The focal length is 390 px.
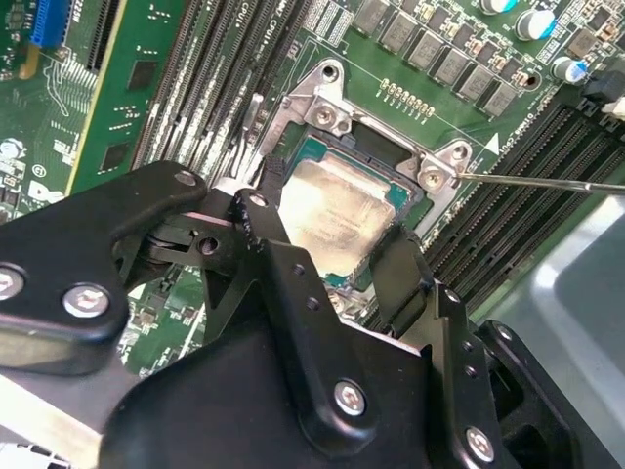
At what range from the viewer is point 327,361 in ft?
0.216

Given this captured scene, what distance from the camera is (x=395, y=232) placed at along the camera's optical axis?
148 mm

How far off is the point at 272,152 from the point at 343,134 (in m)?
0.027

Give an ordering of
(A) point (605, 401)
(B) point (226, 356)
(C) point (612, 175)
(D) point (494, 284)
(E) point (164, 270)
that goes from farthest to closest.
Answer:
(D) point (494, 284) → (C) point (612, 175) → (A) point (605, 401) → (E) point (164, 270) → (B) point (226, 356)

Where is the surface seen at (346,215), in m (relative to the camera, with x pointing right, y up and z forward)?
(0.013, 0.006, 0.146)

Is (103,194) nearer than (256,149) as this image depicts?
Yes

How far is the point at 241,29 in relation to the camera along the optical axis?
124mm

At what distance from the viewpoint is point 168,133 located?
0.141m

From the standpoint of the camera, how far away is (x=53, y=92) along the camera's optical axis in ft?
0.450

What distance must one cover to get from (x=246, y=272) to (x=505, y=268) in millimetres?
124

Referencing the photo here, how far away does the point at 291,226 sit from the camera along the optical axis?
0.483ft

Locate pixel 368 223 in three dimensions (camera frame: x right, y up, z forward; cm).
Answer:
(2.2, 0.4, 14.8)

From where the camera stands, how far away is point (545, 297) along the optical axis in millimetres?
161

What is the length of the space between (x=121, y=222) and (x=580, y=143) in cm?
15.3

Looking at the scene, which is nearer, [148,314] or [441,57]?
[441,57]

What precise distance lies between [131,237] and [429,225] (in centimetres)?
11.6

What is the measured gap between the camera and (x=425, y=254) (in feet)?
0.542

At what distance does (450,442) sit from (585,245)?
132mm

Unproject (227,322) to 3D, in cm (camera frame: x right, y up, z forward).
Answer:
(-2.1, -2.2, 9.5)

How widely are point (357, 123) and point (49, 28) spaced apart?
0.104 m

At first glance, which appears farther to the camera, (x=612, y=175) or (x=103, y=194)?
(x=612, y=175)

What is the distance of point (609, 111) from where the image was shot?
122 millimetres

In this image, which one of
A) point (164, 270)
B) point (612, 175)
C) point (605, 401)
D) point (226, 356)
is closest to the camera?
point (226, 356)
